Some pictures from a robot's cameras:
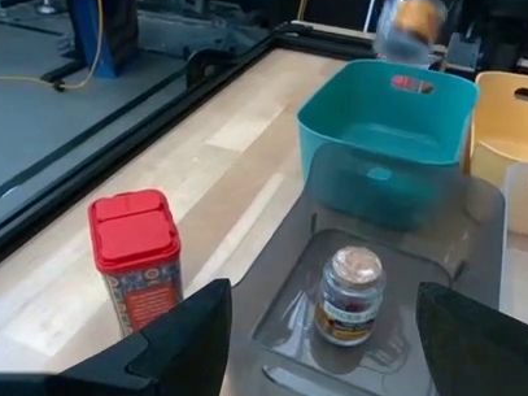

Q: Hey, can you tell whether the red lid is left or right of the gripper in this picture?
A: Left
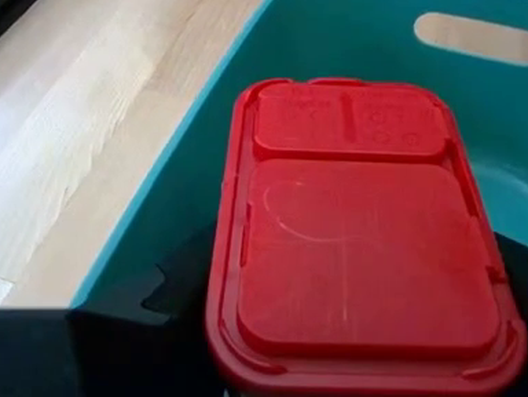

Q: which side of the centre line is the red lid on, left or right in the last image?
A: Right
